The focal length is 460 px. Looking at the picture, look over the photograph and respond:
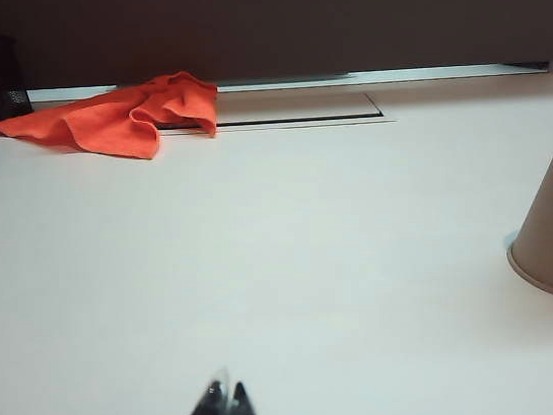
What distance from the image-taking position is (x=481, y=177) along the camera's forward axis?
1.487ft

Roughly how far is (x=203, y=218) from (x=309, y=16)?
371mm

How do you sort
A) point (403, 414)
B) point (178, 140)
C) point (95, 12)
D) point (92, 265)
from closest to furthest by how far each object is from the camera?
1. point (403, 414)
2. point (92, 265)
3. point (178, 140)
4. point (95, 12)

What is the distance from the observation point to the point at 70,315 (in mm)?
305

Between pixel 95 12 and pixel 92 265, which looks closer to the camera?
pixel 92 265

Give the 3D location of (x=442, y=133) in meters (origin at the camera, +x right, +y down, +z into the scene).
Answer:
(0.193, -0.086, 0.542)

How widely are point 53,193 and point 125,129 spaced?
0.14 meters

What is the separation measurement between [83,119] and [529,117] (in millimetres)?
538

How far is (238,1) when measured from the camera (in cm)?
61.2

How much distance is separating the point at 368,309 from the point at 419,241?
0.09 meters

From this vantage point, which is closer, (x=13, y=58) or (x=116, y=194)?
(x=116, y=194)

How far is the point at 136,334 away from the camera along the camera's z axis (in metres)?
0.29

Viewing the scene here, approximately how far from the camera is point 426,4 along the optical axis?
2.102ft

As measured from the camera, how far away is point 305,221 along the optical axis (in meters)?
0.39

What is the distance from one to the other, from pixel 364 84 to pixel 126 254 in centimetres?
47.8

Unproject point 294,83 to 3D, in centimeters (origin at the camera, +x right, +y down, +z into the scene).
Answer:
(2.8, -19.0, 71.2)

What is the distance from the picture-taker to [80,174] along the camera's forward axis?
47.7 cm

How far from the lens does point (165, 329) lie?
0.29 metres

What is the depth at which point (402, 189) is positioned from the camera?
435 mm

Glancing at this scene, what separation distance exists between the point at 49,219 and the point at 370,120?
38.5cm

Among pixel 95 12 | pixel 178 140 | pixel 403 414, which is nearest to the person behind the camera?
pixel 403 414

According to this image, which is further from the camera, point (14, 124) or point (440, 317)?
point (14, 124)

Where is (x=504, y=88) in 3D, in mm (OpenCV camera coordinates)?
(326, -170, 670)
